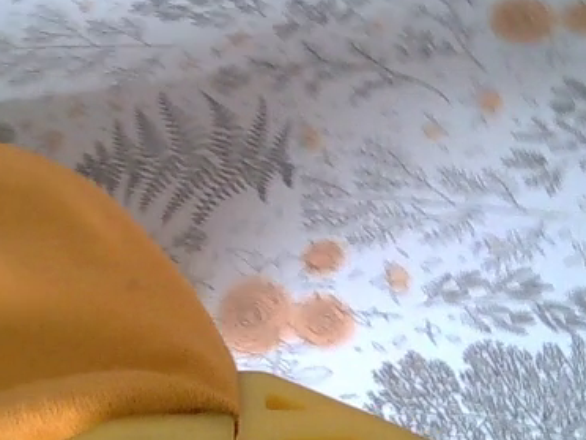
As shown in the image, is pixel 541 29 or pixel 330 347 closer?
pixel 330 347

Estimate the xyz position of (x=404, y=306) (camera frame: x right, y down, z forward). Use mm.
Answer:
(63, 49, 368)

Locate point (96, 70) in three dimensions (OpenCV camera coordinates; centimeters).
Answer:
(-14.7, -11.2, 44.3)

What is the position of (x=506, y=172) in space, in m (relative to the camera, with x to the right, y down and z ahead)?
(0.129, -0.029, 0.388)

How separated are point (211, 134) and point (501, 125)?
0.614 feet

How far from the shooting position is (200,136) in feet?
1.367

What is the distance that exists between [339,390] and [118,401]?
0.937 feet

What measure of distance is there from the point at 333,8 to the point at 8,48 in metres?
0.256

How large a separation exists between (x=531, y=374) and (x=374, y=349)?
0.272 feet

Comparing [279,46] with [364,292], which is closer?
[364,292]

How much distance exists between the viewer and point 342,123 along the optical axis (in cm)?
40.9

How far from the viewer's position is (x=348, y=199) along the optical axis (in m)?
0.392

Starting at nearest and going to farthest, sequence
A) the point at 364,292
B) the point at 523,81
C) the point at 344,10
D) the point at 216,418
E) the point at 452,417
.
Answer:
the point at 216,418, the point at 452,417, the point at 364,292, the point at 523,81, the point at 344,10

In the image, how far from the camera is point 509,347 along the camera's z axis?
1.167ft

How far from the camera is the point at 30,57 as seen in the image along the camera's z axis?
454mm

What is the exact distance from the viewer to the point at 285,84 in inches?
16.64

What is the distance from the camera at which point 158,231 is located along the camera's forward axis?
397 mm

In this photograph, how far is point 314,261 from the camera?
38.1cm

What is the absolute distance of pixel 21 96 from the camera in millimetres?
442

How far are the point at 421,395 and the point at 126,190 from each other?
22.2 centimetres

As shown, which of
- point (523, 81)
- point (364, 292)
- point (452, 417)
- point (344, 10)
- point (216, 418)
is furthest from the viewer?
point (344, 10)

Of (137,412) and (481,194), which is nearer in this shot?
(137,412)

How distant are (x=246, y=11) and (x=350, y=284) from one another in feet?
0.708
